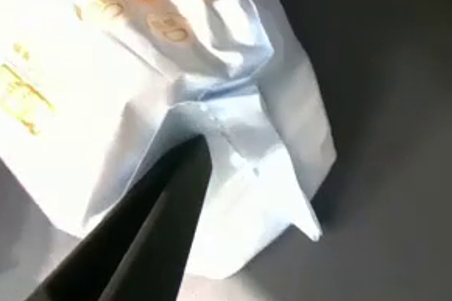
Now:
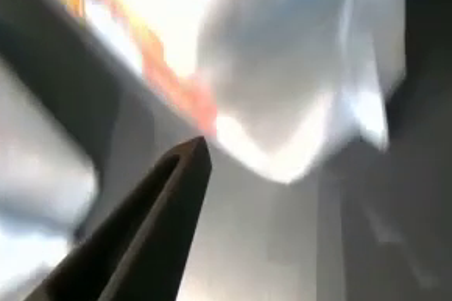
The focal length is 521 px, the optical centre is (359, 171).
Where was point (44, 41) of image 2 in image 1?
out of view
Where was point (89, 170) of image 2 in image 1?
out of view
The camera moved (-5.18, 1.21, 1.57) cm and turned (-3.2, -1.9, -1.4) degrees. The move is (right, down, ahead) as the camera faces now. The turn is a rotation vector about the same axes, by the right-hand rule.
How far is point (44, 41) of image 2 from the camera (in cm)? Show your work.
Same point in image 1: out of view, so can't triangulate
Depth by eye ≈ 21.5 cm
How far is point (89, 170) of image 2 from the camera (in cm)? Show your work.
Same point in image 1: out of view, so can't triangulate
Depth by eye ≈ 18.6 cm
